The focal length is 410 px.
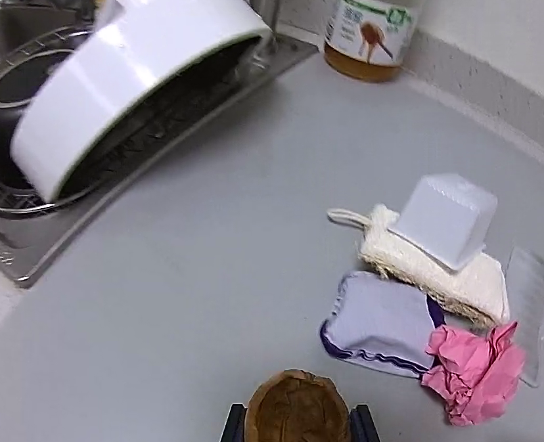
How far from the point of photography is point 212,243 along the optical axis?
249mm

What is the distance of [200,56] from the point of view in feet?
0.739

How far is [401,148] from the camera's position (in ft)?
1.131

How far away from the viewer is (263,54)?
1.407 ft

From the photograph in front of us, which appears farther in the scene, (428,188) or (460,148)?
(460,148)

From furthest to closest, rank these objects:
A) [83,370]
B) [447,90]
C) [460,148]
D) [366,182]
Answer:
1. [447,90]
2. [460,148]
3. [366,182]
4. [83,370]

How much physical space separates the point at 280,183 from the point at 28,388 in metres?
0.211

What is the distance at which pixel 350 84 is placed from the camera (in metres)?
0.409

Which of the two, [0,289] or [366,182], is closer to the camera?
[0,289]

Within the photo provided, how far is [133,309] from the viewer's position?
21.3 centimetres

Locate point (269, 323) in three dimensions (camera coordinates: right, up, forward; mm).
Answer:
(-1, -56, 217)

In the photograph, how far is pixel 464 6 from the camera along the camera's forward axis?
1.238ft

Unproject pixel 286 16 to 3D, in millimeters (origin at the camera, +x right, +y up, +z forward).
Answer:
(15, 279, 496)

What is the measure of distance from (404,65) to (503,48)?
0.124 m

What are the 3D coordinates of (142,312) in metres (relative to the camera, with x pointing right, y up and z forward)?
(-0.072, -0.048, 0.212)

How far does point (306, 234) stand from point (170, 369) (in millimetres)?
122

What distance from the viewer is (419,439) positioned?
0.592 feet

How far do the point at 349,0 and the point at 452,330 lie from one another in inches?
12.84

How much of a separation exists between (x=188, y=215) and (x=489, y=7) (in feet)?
1.278

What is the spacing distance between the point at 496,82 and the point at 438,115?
0.312 feet

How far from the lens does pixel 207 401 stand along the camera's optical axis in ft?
0.602

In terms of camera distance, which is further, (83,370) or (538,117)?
(538,117)

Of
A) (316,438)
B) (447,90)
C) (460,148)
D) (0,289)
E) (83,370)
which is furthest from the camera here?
(447,90)
